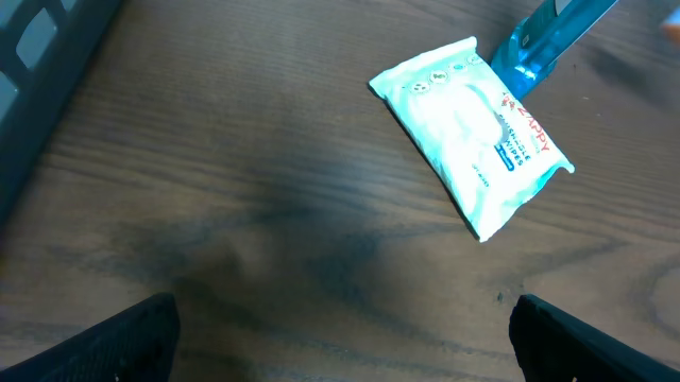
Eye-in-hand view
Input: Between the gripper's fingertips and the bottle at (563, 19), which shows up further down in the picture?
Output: The gripper's fingertips
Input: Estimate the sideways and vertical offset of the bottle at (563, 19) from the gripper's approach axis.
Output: Right: 0.139 meters and up: 0.075 meters
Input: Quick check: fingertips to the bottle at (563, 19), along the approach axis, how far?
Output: 0.170 meters
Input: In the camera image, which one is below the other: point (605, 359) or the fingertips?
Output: Point (605, 359)
